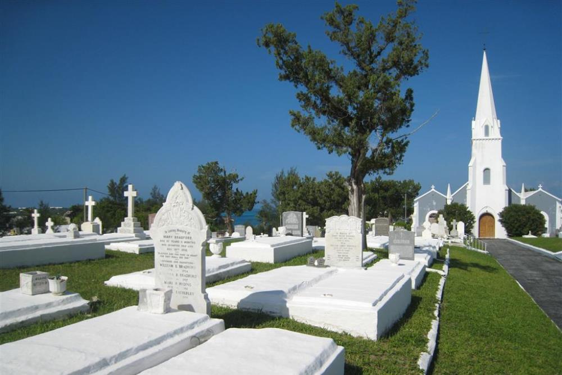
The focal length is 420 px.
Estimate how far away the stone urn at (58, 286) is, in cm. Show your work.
Endpoints: (48, 285), (67, 285)
Actual size ~ 27.4 cm
Size in the image = 67 - 48 = 19 px
Distance from the camera = focal length * actual size / size in the image = 420 * 27.4 / 19 = 605.7 cm
